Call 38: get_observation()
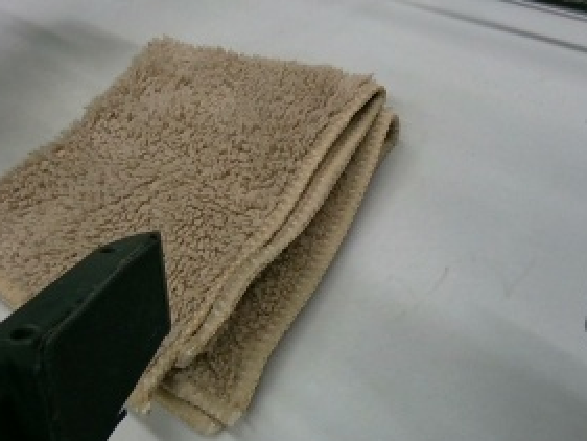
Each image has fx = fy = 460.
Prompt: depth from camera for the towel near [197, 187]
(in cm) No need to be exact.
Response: 16

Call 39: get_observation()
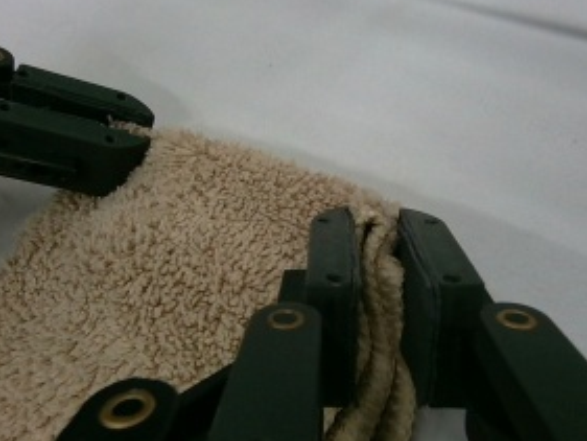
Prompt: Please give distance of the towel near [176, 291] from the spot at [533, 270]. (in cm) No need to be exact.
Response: 8

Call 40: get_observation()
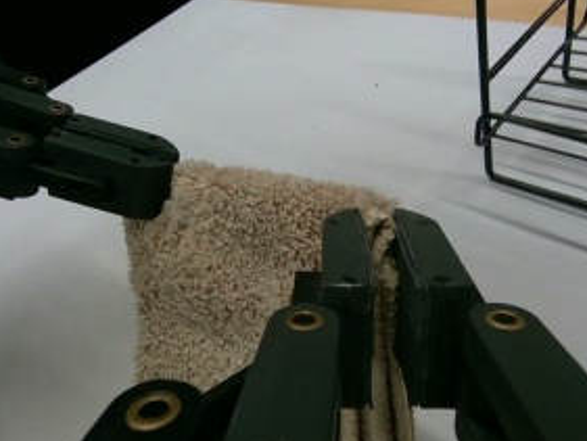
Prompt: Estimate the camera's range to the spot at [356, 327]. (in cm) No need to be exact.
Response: 7

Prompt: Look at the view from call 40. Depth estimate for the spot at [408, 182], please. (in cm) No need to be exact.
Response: 27

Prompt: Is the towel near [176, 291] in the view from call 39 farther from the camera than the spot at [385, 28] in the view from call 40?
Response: no

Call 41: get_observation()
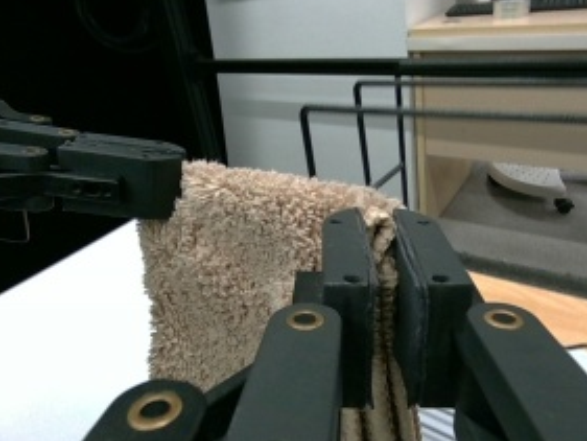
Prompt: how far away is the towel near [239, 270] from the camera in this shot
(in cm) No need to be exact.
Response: 16

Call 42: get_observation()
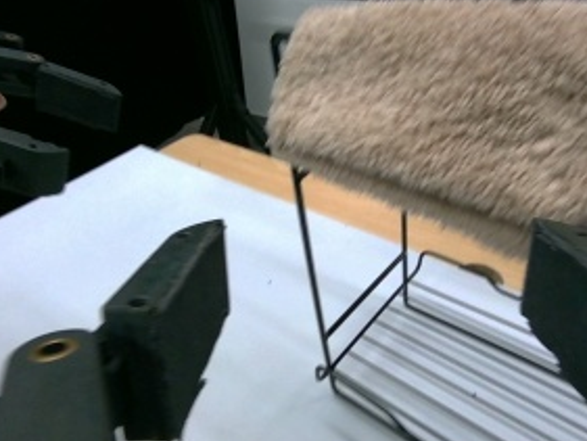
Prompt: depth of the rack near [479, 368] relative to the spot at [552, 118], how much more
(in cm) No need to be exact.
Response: 22

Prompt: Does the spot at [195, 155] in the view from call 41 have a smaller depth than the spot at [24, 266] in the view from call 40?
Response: no

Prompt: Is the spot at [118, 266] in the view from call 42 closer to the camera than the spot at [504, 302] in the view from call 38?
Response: no

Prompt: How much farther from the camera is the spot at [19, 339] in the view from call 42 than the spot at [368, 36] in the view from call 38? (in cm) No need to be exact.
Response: 23

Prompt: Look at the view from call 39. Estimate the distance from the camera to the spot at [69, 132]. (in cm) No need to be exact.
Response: 13

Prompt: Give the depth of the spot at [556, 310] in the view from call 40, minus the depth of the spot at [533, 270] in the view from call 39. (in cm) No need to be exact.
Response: 9

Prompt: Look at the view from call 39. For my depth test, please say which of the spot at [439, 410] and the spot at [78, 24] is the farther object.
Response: spot at [78, 24]

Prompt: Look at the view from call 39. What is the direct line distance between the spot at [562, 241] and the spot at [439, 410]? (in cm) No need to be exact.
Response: 5

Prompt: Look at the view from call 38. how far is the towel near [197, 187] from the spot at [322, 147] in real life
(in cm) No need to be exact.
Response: 5

